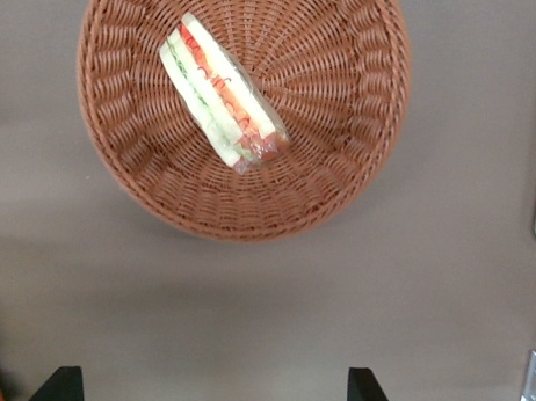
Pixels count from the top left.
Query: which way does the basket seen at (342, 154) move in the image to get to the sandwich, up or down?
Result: up
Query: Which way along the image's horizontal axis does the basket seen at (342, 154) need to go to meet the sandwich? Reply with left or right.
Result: left
